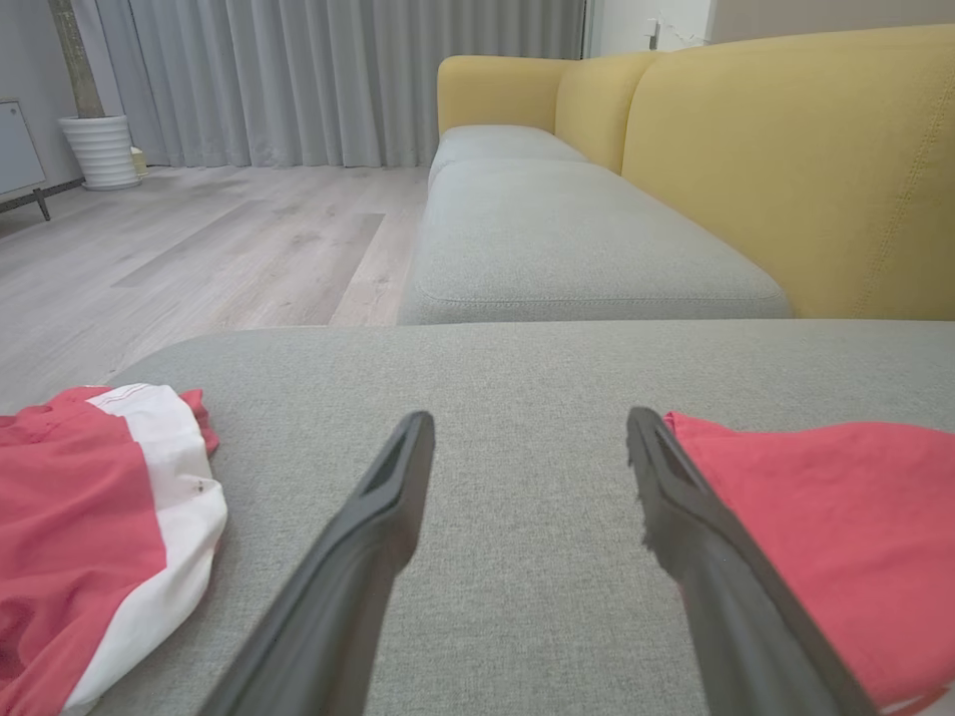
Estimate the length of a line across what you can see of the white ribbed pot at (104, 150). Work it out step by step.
Actual size: about 27.8 cm
Opposite edges: (77, 157), (130, 145)
Apparent size = sqrt((130 - 77)^2 + (157 - 145)^2) = 54 px
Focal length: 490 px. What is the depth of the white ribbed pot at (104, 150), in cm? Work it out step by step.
Depth = focal length * actual size / apparent size = 490 * 27.8 / 54 = 252.3 cm
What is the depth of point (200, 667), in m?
0.195
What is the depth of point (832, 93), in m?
0.684
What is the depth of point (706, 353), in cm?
42.4
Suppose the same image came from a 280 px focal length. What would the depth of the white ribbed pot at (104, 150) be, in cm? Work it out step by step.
Depth = focal length * actual size / apparent size = 280 * 27.8 / 54 = 144.1 cm
